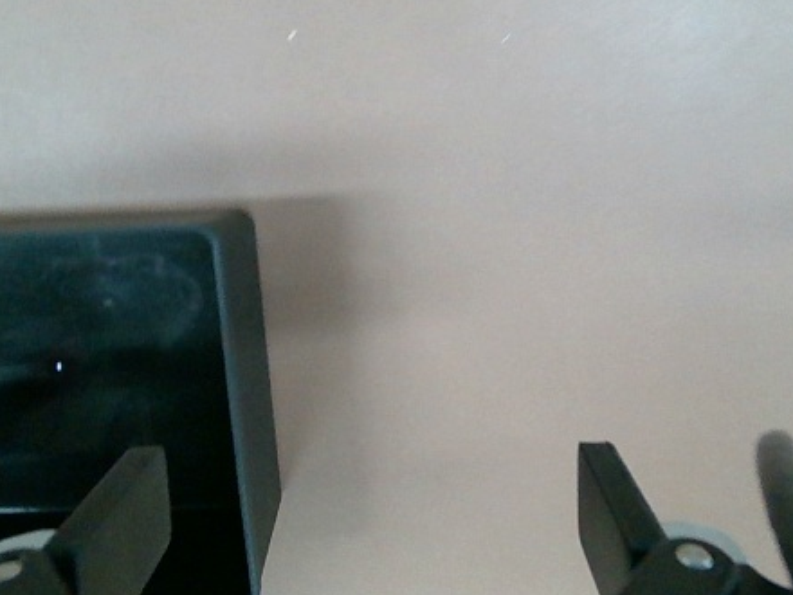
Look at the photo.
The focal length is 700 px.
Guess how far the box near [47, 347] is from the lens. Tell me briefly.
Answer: Roughly 49 cm from the viewpoint.
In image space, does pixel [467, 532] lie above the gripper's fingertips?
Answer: No.
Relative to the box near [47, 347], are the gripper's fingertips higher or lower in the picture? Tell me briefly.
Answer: In the picture, the gripper's fingertips appear lower than the box near [47, 347].
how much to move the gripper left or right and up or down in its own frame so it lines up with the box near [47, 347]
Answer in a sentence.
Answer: It's 25 cm to the left and 8 cm down.
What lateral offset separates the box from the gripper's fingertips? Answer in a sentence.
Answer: I'd say 25 cm to the left.
